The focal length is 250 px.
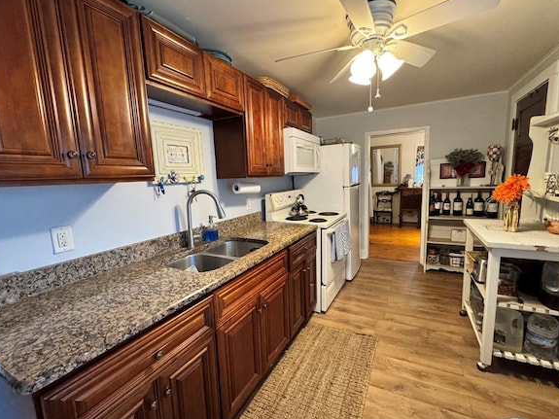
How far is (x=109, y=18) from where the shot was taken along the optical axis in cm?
106

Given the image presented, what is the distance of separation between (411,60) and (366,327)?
2147 millimetres

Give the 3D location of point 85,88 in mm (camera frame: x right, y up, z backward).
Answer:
(-759, 472, -984)

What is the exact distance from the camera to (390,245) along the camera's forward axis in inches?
180

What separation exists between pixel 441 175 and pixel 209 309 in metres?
3.36

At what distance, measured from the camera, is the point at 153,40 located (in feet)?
4.00

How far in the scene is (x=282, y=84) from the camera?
248 centimetres

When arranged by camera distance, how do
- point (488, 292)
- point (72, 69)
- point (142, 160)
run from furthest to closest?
1. point (488, 292)
2. point (142, 160)
3. point (72, 69)

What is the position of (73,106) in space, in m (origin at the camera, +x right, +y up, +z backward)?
(-0.78, 0.39, -0.95)

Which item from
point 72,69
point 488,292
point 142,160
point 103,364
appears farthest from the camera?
point 488,292

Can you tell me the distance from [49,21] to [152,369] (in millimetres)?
1290

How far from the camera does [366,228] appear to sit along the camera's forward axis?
13.0 feet

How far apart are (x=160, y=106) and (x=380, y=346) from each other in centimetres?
241

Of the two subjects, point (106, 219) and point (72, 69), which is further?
point (106, 219)

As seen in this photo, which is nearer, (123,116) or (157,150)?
(123,116)

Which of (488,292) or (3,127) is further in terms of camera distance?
(488,292)

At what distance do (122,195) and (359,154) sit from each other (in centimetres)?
294

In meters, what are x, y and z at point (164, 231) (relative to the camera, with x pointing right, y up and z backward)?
(-0.77, -0.15, -1.69)

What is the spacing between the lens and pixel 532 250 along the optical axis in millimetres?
1427

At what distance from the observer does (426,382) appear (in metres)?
1.61

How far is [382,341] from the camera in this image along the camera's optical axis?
6.63ft

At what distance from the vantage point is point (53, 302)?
1.02 m

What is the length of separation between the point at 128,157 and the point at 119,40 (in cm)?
50
